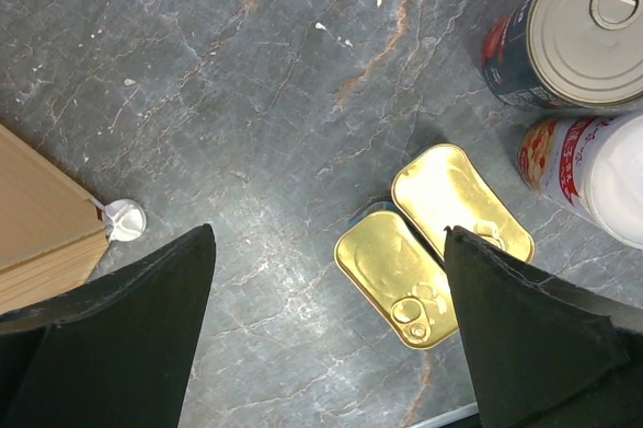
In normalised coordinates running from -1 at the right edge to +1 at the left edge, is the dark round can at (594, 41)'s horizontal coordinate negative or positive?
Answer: negative
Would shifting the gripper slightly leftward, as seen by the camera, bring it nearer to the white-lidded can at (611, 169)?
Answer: no
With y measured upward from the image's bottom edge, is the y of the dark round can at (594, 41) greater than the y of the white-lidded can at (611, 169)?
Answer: yes
